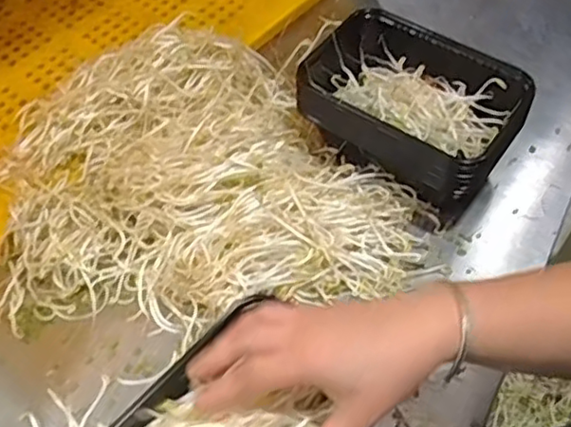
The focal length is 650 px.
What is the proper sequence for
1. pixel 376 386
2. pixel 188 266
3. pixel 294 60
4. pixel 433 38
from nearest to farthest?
1. pixel 376 386
2. pixel 188 266
3. pixel 433 38
4. pixel 294 60

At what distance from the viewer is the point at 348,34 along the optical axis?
0.634 metres

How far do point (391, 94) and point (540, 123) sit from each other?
184 mm

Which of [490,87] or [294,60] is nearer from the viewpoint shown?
[490,87]

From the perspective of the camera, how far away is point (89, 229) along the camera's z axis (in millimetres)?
581

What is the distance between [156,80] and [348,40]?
0.619 feet

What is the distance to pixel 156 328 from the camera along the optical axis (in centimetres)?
54.7

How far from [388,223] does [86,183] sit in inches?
10.73

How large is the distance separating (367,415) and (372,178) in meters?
0.276

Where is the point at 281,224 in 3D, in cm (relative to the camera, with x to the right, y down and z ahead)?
(-0.3, 0.9, 54.7)

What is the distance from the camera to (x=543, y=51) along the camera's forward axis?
729 mm

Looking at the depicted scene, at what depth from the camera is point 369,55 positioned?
0.632 metres

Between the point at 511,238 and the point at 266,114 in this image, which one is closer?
the point at 511,238

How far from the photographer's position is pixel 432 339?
1.136 ft

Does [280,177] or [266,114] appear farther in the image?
[266,114]

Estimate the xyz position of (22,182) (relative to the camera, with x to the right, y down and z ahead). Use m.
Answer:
(-0.230, -0.027, 0.589)

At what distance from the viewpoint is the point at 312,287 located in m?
0.550

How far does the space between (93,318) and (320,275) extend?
0.193 metres

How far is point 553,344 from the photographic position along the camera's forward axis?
0.363m

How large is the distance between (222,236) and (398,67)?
0.778 feet

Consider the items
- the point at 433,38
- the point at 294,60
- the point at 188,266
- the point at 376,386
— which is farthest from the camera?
the point at 294,60

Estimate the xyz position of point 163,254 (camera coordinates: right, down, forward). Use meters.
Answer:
(-0.104, 0.036, 0.566)

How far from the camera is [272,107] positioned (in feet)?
2.147
